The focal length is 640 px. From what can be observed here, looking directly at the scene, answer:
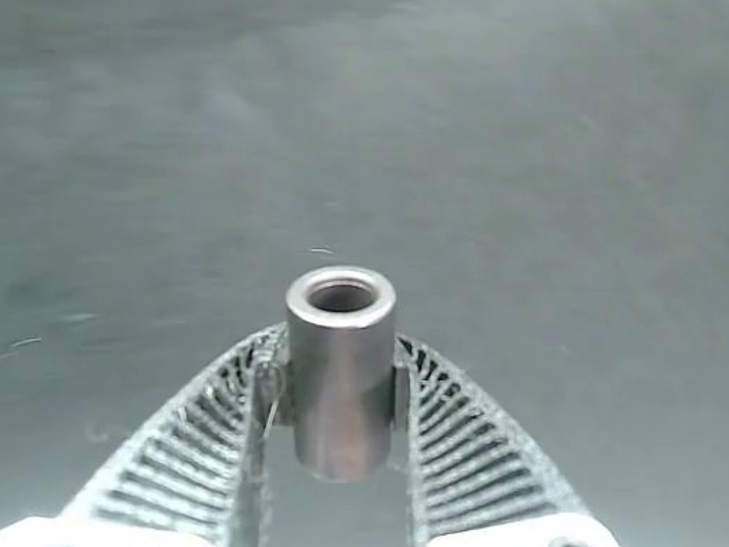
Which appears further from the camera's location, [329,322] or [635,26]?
[635,26]

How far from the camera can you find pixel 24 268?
235 millimetres

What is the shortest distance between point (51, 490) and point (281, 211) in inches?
5.04

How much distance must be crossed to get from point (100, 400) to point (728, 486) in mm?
251

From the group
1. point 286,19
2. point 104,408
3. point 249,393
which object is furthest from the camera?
point 286,19

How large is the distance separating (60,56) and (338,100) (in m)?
0.112

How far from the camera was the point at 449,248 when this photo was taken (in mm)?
269

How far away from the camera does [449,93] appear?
282mm

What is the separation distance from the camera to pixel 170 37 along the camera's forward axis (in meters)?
0.262

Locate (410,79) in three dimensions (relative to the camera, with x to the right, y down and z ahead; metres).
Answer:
(0.020, -0.085, 0.280)

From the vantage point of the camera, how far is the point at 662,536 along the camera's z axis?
0.865 ft

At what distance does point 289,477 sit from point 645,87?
0.234 m

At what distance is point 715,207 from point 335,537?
219 millimetres

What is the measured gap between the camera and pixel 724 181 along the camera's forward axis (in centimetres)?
30.0

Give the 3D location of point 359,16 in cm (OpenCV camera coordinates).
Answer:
(-0.2, -11.3, 28.1)

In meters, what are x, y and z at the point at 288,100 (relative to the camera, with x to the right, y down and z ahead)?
(-0.032, -0.072, 0.267)

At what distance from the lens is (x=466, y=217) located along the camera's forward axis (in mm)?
273

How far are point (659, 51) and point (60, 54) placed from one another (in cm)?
26.7

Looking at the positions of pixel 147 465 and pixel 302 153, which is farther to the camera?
pixel 302 153

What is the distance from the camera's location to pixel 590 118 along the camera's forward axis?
0.293m

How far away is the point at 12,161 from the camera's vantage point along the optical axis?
24.0 centimetres

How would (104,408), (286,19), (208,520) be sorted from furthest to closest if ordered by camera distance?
(286,19) > (104,408) > (208,520)
